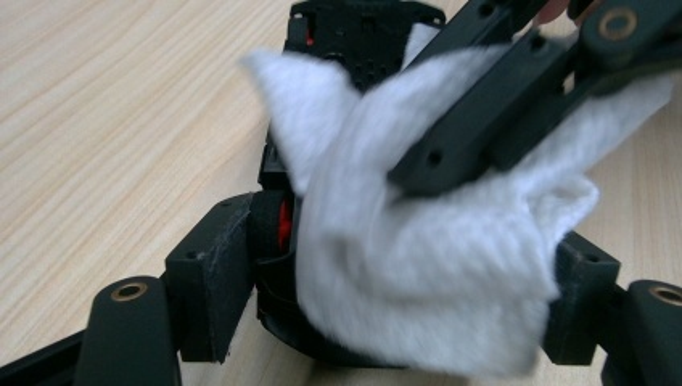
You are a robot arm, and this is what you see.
**the surface at x=484, y=169 vs the surface at x=668, y=158, which is further away**
surface at x=668, y=158

**Estimate depth: the surface at x=359, y=253. (in centimeters) Digits only.**
7.2

**i need the depth for the surface at x=137, y=90
(in centimeters) Digits only.**
17.1

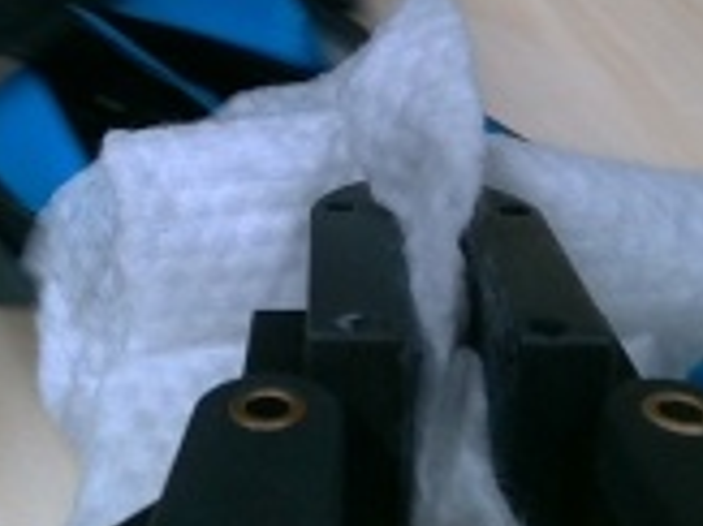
**the surface at x=627, y=84 vs the surface at x=312, y=394, which is further away**
surface at x=627, y=84

**Estimate depth: the surface at x=674, y=71. (in centimeters) Digits only.**
17.7

**i need the depth for the surface at x=597, y=213
(in centimeters) Digits only.**
10.5

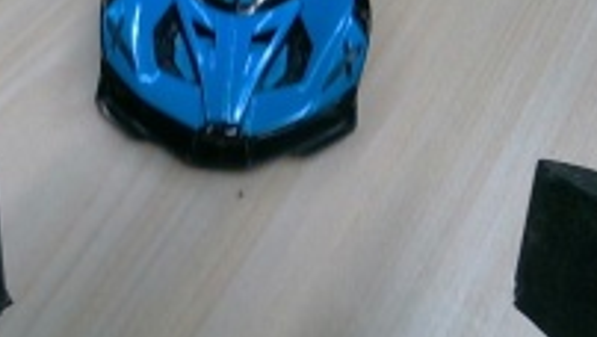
**Estimate depth: the surface at x=25, y=155. (in centimeters) Digits only.**
15.6

**i need the depth for the surface at x=190, y=51
(in centimeters) Digits only.**
15.4

